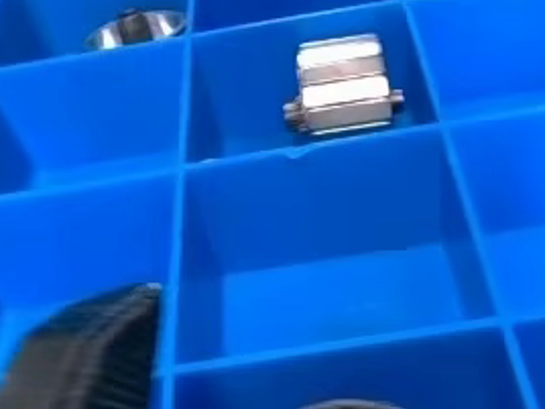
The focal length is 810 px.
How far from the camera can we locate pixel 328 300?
0.173 m

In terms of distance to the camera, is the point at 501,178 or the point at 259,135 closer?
the point at 501,178

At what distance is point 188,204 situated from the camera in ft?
0.536

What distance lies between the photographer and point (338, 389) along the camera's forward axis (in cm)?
13.5

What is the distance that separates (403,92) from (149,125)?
0.065 m

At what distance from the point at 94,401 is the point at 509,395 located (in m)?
0.079

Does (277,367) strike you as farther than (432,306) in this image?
No

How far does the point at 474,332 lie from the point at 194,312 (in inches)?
2.15

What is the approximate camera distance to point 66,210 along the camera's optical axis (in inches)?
6.50

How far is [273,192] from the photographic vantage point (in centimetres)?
16.9

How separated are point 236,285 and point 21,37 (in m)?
0.102

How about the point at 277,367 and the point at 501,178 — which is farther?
the point at 501,178

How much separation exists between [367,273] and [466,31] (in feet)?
0.220

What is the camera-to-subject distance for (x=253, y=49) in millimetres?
199

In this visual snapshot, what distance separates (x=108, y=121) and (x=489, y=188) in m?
0.097

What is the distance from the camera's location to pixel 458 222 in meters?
0.157

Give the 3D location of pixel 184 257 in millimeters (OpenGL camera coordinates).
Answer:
(-17, -10, -156)

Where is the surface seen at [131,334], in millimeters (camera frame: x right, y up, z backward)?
(-15, -14, -87)

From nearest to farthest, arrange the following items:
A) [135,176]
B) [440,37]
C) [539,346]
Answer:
[539,346] → [135,176] → [440,37]

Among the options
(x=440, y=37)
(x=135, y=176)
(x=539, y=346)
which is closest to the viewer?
(x=539, y=346)

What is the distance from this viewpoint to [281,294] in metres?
0.176

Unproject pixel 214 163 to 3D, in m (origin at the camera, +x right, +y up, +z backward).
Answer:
(-0.012, 0.008, -0.164)

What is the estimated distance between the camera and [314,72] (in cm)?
18.8
